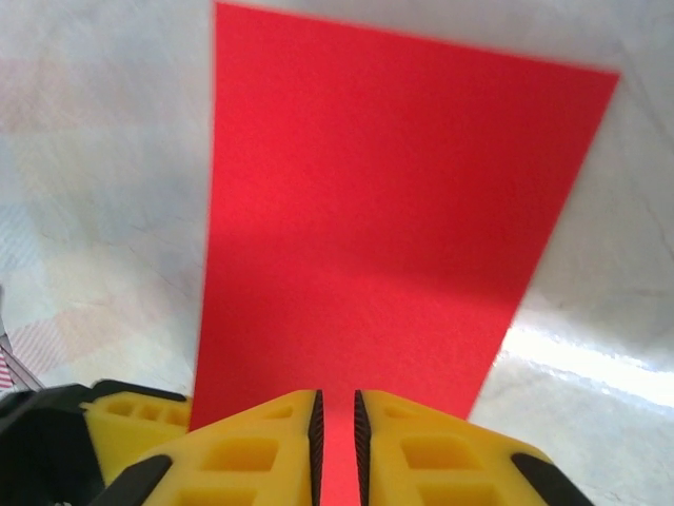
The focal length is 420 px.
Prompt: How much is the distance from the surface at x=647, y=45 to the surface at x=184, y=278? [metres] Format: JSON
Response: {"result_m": 0.197}

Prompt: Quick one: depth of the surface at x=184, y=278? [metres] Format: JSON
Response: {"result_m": 0.212}

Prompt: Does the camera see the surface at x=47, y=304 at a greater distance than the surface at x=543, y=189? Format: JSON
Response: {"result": true}

